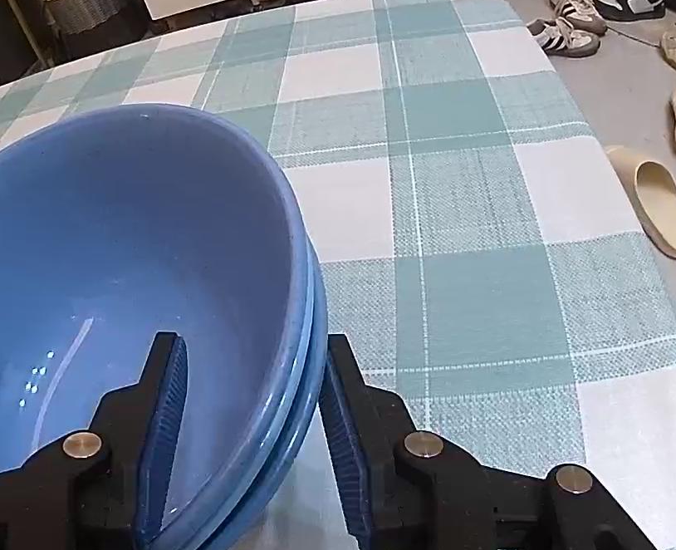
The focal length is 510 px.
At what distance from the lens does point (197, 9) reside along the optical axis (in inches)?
70.42

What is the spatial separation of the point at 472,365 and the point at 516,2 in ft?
5.696

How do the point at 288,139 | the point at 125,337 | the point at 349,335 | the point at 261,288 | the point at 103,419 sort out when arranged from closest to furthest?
the point at 103,419
the point at 261,288
the point at 125,337
the point at 349,335
the point at 288,139

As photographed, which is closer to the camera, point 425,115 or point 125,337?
point 125,337

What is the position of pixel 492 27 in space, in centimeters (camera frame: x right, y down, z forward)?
(15.6, -22.8, 42.8)

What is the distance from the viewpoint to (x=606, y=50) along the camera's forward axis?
1.266 meters

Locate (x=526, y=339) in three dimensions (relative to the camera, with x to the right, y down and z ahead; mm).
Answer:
(92, 32, 236)

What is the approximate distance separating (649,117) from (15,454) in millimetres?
1361

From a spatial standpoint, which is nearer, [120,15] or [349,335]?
[349,335]

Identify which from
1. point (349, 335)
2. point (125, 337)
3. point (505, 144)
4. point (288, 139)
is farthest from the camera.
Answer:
point (288, 139)

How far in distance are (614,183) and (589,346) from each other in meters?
0.120

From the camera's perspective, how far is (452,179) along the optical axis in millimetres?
311

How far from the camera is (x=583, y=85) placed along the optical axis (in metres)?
1.178

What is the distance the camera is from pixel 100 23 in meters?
1.738

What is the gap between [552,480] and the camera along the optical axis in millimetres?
74

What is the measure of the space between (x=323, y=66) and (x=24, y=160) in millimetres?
313

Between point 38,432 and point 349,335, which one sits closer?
point 38,432

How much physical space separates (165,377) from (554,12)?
180.8 cm

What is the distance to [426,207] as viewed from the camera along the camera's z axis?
301mm

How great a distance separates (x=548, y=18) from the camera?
4.700 ft

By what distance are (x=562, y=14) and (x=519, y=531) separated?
1.732 meters

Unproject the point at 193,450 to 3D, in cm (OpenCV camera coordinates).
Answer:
(-4.3, 5.6, 14.9)

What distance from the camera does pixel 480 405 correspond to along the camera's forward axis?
8.67 inches
